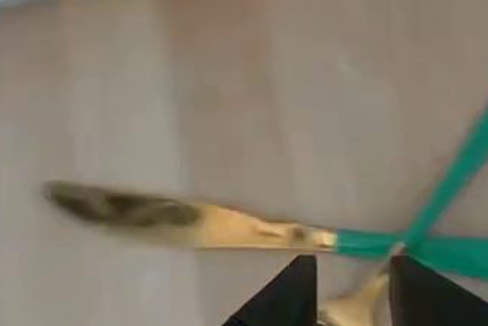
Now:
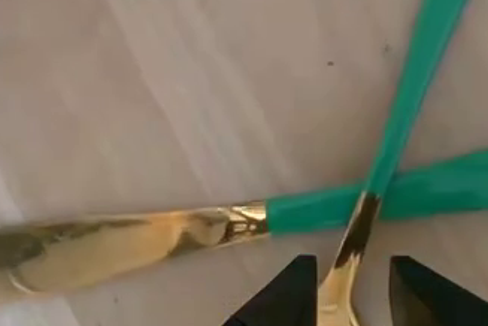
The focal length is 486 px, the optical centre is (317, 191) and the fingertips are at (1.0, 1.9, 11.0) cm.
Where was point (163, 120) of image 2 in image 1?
[288, 161]
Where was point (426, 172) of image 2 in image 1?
[445, 241]
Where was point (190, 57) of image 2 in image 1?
[315, 128]
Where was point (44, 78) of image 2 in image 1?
[225, 115]
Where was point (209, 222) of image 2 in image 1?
[300, 233]
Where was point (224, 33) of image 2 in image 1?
[338, 119]
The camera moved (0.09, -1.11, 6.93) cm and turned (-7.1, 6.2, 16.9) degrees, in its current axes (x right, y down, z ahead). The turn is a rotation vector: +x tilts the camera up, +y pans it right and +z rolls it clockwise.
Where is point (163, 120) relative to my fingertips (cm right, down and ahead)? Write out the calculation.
Match in image 1: (288, 161)
Lens distortion: small
Corrected for the turn = (288, 161) rotated by (7.1, -6.2, -16.9) degrees = (218, 118)
Disparity in x = 218 − 163 = 55 px
Pixels from centre = 218 − 317 = -99 px
Depth = (focal length × move right − pixels from centre × move ahead) ÷ disparity = (486 × 0.09 − (-99) × 6.93) ÷ 55 = (43.74 − (-686.07)) ÷ 55 = 729.81 ÷ 55 = 13.3 cm
Right of the camera = (x − centre x) × depth ÷ focal length = (163 − 317) × 13.3 ÷ 486 = -4.2 cm
Down from the camera = (y − centre y) × depth ÷ focal length = (120 − 191) × 13.3 ÷ 486 = -1.9 cm
Offset = (right, down, depth) − fingertips = (-4.2, -1.9, 13.3) − (1.0, 1.9, 11.0) = (-5.2, -3.8, 2.3) cm
Between the fingers? no
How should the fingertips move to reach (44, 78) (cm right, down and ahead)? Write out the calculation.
Match in image 1: (225, 115)
Lens distortion: small
Corrected for the turn = (225, 115) rotated by (7.1, -6.2, -16.9) degrees = (138, 89)
Disparity in x = 138 − 44 = 94 px
Pixels from centre = 138 − 317 = -179 px
Depth = (focal length × move right − pixels from centre × move ahead) ÷ disparity = (486 × 0.09 − (-179) × 6.93) ÷ 94 = (43.74 − (-1240.47)) ÷ 94 = 1284.21 ÷ 94 = 13.7 cm
Right of the camera = (x − centre x) × depth ÷ focal length = (44 − 317) × 13.7 ÷ 486 = -7.7 cm
Down from the camera = (y − centre y) × depth ÷ focal length = (78 − 191) × 13.7 ÷ 486 = -3.2 cm
Offset = (right, down, depth) − fingertips = (-7.7, -3.2, 13.7) − (1.0, 1.9, 11.0) = (-8.7, -5.1, 2.7) cm
Between the fingers? no
